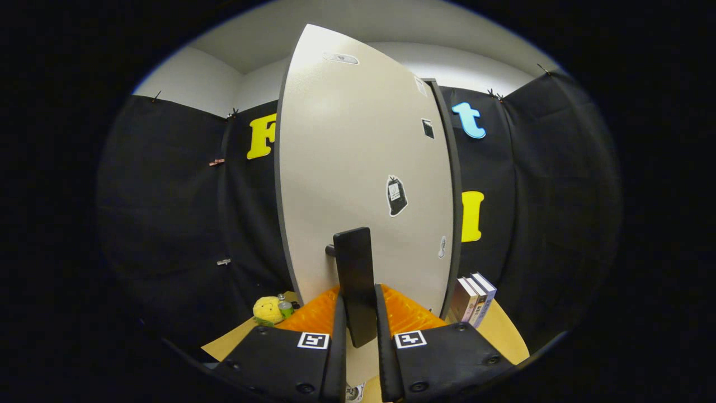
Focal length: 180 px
### I want to know how far the point at column 259, row 198 is from the camera. Report lengths in cm. Tell me briefly.
I'd estimate 85.1 cm.

### Give me the direct distance from the yellow plush toy near column 267, row 309 to the point at column 458, row 306. Report lengths in cm. Tell me briefly.
I get 72.8 cm.

### does the point at column 458, row 306 exceed 90 cm in distance from the camera
Nope

### How far does the yellow plush toy near column 267, row 309 lie from the point of view of this shot? Report lengths in cm. Tell me briefly.
Looks like 57.3 cm.

### The point at column 253, row 301 — depth? Report lengths in cm. Tell me briefly.
About 83.2 cm from the camera.

### How far back from the lens is the point at column 508, row 176? Report lengths in cm. Tell me briefly.
78.0 cm or so.

### the camera and the point at column 246, row 298 more than 200 cm apart?
Nope

